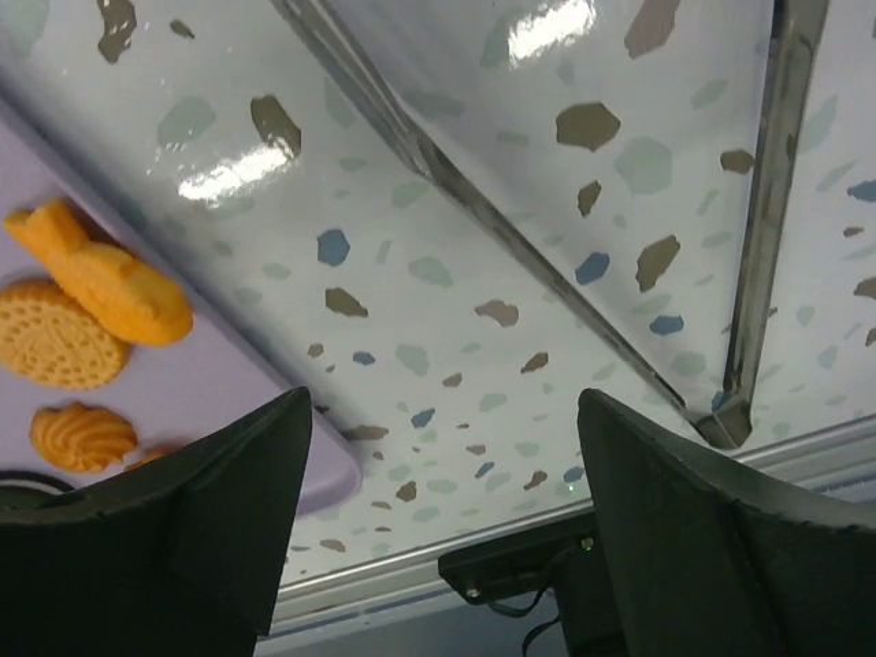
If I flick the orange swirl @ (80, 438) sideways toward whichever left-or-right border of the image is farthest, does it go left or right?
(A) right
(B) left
A
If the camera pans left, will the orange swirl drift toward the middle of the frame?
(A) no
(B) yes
B
